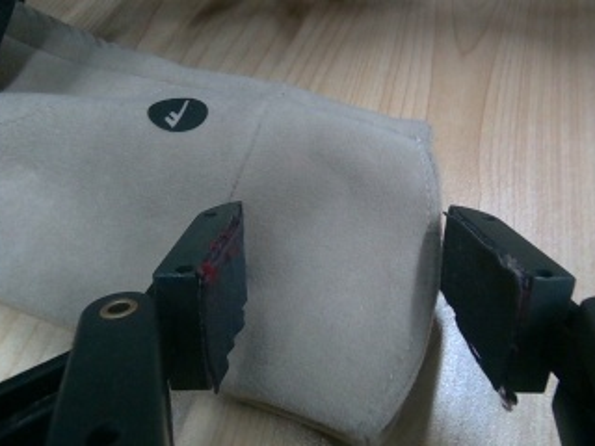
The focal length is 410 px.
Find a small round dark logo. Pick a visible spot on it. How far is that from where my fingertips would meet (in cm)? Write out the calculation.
Where the fingertips would meet: pixel (341, 250), depth ≈ 11.4 cm
Small round dark logo: pixel (177, 116), depth ≈ 12.4 cm
Forward = object depth − fingertip depth = 12.4 − 11.4 = 1.0 cm
Right of the fingertips ≈ -4.9 cm
Down from the fingertips ≈ -4.0 cm
Straight-line distance = √(forward² + right² + down²) = √(1.0² + (-4.9)² + (-4.0)²) = 6.4 cm
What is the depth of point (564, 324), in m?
0.07
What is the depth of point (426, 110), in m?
0.15
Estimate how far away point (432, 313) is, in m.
0.10
